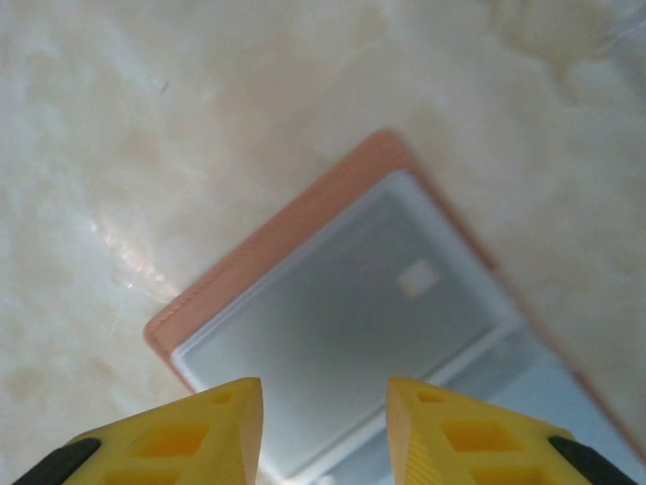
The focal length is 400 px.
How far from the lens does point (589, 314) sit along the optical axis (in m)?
0.13

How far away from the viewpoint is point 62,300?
0.14 m

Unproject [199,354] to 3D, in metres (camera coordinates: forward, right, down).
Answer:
(0.137, -0.043, 0.037)

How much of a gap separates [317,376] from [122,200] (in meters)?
0.09

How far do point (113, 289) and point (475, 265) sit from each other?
0.12 m

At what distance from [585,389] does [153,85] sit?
17.7 cm

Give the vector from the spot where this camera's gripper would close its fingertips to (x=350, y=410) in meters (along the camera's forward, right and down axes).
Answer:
(0.034, 0.008, 0.017)

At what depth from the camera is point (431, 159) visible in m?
0.13

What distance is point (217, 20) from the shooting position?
0.421 ft

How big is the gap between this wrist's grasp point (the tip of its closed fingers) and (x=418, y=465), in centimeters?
3.0

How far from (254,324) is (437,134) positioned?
8.7cm

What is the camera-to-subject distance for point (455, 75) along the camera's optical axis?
12.7 centimetres

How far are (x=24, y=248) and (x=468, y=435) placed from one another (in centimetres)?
14.9

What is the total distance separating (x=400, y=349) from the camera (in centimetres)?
12.5

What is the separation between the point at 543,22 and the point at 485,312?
0.09 metres

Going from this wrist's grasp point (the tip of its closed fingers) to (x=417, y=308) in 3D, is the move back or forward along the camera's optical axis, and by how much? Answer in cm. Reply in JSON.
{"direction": "forward", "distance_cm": 3.1}

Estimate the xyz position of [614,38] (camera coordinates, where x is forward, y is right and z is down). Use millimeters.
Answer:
(123, 91, -65)

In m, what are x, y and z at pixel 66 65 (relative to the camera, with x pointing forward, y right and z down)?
(0.131, -0.086, -0.061)

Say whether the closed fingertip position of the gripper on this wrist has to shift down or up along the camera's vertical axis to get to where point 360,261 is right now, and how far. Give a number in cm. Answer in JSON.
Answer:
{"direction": "up", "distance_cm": 3.1}

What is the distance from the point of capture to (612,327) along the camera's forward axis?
0.13m

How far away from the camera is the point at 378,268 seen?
0.13 m

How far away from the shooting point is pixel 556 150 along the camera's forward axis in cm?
12.7
